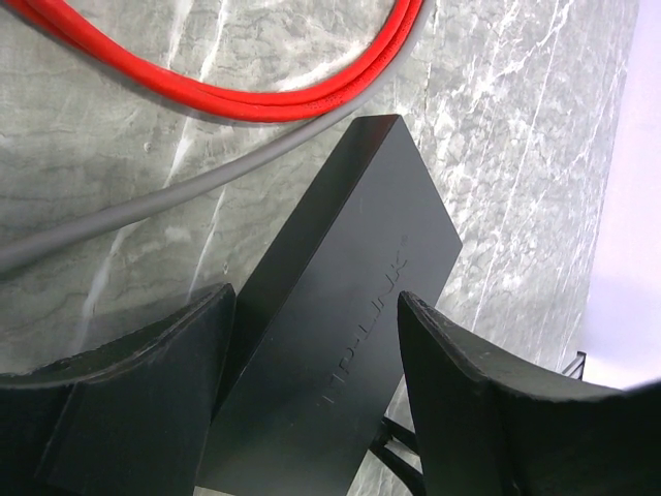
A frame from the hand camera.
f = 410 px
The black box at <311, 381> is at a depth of 158 millimetres.
